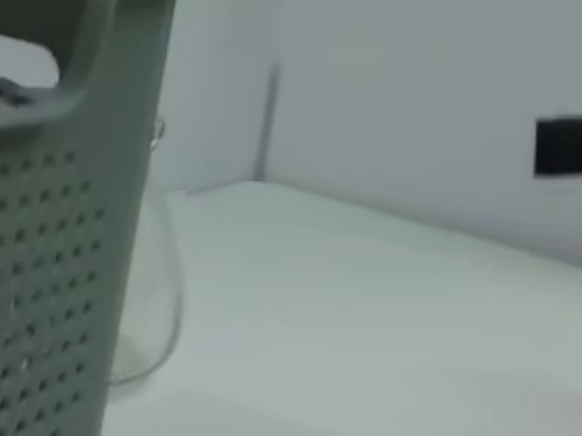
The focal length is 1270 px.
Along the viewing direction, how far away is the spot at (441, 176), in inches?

The depth is 37.8 inches.

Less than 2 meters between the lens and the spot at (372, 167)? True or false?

True.

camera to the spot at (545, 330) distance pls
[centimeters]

The spot at (545, 330) sits about 75.2 centimeters away.

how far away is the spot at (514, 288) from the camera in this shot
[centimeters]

It's roughly 83.1 centimeters from the lens.

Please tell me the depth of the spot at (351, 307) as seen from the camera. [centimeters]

It's 73.6 centimeters away.

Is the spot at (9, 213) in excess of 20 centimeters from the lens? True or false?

True.

